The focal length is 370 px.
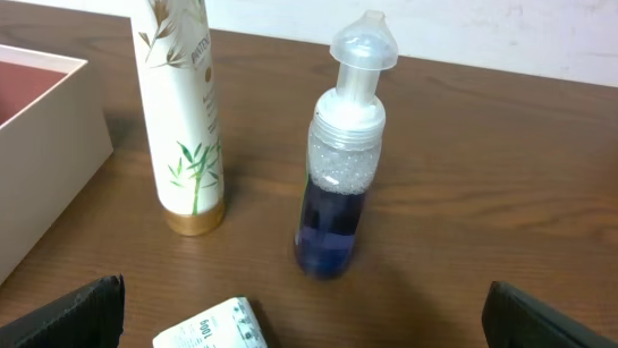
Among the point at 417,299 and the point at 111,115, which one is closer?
the point at 417,299

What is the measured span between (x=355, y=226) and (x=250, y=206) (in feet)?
0.36

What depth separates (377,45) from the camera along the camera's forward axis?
0.18m

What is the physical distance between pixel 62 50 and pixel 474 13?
58.0 cm

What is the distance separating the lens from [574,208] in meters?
0.36

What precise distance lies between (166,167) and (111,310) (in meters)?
0.16

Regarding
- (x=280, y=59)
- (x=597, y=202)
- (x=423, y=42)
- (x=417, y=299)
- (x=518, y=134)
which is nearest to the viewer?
(x=417, y=299)

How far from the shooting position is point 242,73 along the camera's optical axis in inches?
19.20

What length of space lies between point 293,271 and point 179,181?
10.4 centimetres

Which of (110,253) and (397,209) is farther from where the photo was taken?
(397,209)

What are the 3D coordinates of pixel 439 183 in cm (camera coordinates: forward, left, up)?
(37.0, -13.0, -0.9)

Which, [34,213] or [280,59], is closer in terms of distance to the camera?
[34,213]

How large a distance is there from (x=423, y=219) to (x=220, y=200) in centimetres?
17.8

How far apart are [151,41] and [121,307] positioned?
13.3 centimetres

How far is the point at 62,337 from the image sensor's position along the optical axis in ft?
0.24

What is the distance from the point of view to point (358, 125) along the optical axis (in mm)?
195

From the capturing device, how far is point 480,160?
1.333 ft

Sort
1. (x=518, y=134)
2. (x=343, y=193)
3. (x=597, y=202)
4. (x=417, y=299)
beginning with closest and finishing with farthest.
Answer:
(x=343, y=193), (x=417, y=299), (x=597, y=202), (x=518, y=134)

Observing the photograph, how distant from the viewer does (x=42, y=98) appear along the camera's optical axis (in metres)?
0.25

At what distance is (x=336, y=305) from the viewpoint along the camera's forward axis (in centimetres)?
25.7

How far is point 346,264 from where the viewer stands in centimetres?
27.0

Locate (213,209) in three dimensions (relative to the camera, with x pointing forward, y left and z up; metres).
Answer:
(0.277, 0.072, -0.027)

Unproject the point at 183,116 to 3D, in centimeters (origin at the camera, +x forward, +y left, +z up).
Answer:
(21.3, 7.4, 3.4)
